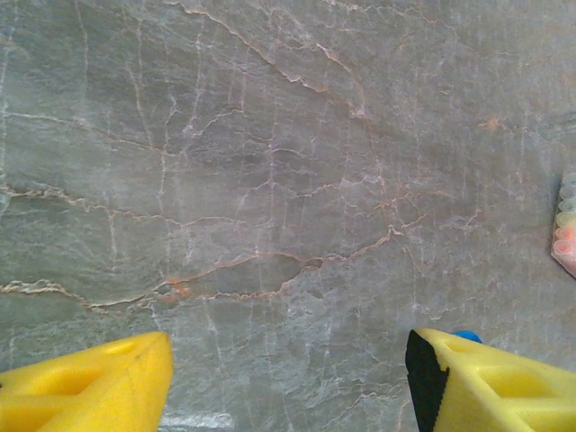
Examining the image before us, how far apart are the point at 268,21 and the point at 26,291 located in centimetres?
13.2

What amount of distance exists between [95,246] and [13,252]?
0.021 meters

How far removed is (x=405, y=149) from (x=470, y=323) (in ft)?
0.474

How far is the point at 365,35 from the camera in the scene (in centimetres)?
18.4

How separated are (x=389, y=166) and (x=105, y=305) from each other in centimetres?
15.4

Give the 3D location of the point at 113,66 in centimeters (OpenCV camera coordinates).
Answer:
(-5.4, -4.8, 11.2)

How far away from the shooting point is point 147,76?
118mm

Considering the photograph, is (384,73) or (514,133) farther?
(514,133)

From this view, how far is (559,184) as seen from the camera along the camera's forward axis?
1.229 ft

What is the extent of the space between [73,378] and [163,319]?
5.0 cm

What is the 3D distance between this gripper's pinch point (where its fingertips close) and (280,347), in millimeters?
64

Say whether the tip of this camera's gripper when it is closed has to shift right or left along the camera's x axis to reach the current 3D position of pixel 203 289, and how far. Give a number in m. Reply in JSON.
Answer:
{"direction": "left", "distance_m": 0.031}

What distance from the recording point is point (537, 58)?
33.2cm

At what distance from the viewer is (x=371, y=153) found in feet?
0.617

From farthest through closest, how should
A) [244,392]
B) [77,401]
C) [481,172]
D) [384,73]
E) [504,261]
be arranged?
[504,261], [481,172], [384,73], [244,392], [77,401]

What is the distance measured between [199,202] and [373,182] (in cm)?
9.9

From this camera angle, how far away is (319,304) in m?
0.167

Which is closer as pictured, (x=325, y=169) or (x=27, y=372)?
(x=27, y=372)

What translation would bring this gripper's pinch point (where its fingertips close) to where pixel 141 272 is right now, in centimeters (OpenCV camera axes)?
(-4.9, -1.6, 2.4)

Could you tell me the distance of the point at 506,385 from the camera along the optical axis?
0.233ft

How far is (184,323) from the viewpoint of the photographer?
0.127m

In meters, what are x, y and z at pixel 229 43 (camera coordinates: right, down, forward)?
(-0.021, -0.067, 0.136)

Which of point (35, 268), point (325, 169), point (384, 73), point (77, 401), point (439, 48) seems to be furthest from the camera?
point (439, 48)

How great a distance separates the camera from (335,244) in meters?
0.172

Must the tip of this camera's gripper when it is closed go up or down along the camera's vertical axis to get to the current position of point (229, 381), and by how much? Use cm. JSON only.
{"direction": "down", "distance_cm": 3.0}

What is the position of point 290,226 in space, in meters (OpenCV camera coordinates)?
(0.003, 0.004, 0.156)

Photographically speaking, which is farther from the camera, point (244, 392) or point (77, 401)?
point (244, 392)
